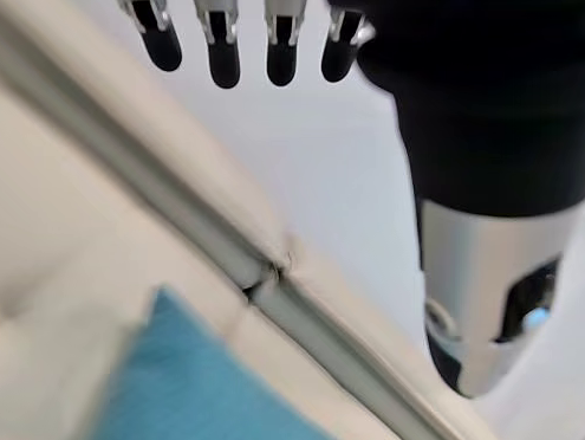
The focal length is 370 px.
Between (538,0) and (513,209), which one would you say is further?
(513,209)

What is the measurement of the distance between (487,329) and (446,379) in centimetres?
3.4

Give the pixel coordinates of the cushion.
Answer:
[213,429]

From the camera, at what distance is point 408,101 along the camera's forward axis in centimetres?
6.3

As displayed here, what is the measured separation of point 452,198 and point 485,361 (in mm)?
59

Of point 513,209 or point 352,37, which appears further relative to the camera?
point 352,37

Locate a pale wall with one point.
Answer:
(274, 168)

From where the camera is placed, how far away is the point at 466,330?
0.317 feet

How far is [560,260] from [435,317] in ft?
0.103

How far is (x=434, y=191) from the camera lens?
0.234 feet

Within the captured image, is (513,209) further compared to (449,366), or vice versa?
(449,366)

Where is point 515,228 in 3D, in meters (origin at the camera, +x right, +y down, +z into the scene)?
(0.040, 0.002, 0.069)

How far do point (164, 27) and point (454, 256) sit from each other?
0.138 metres

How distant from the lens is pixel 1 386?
175 millimetres

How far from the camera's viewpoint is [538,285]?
0.274 feet

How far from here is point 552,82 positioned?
51 mm

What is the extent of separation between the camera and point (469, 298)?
89 mm

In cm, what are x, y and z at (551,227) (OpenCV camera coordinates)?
(4.6, 0.1, 7.0)

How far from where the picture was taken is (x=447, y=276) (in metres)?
0.087
